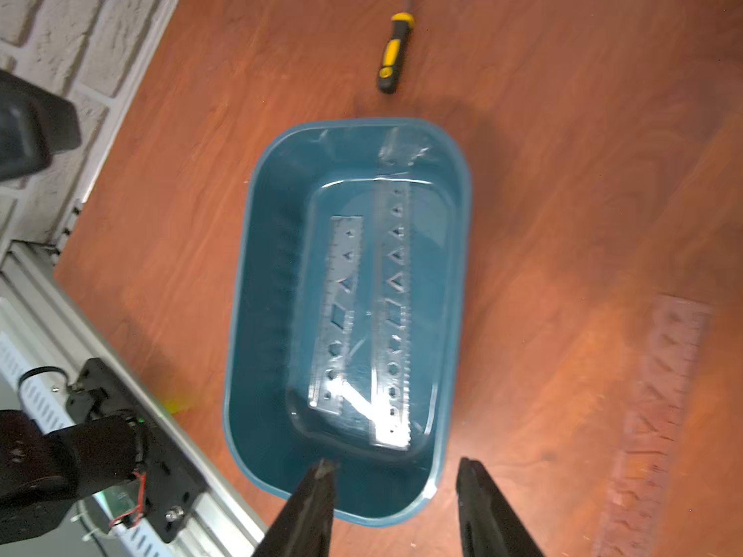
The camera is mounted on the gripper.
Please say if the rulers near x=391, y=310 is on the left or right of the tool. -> left
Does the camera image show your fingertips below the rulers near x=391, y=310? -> yes
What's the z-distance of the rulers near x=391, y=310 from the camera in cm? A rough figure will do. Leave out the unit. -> 27
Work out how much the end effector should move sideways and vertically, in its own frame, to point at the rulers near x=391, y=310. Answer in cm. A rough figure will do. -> 1 left; 4 down
